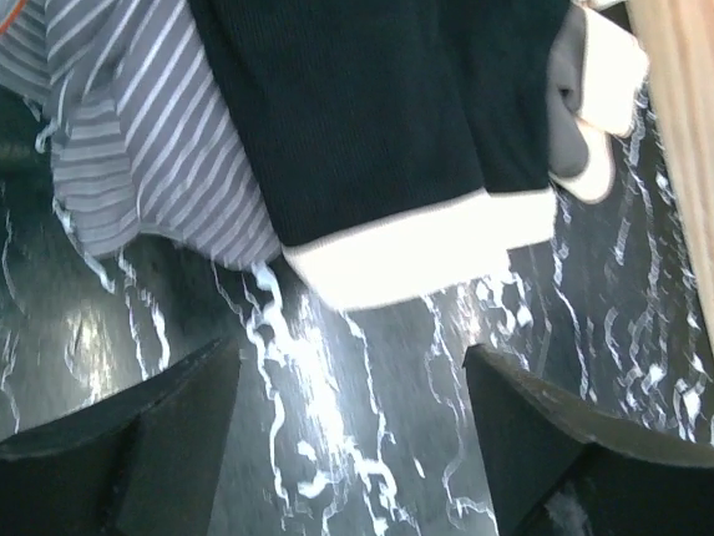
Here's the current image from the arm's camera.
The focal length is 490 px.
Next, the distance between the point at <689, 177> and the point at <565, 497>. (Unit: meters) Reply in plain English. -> From the point at <689, 177> to the point at <565, 497> it is 0.300 m.
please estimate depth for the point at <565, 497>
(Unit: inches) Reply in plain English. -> The range from the camera to the point at <565, 497> is 3.0 in.
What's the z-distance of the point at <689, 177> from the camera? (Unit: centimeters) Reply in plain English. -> In this image, the depth of the point at <689, 177> is roughly 30.2 cm.
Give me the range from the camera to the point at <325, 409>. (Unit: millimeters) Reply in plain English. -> The point at <325, 409> sits 251 mm from the camera.
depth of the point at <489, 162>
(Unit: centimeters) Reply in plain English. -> The range from the camera to the point at <489, 162> is 23.3 cm.
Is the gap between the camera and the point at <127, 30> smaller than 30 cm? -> Yes
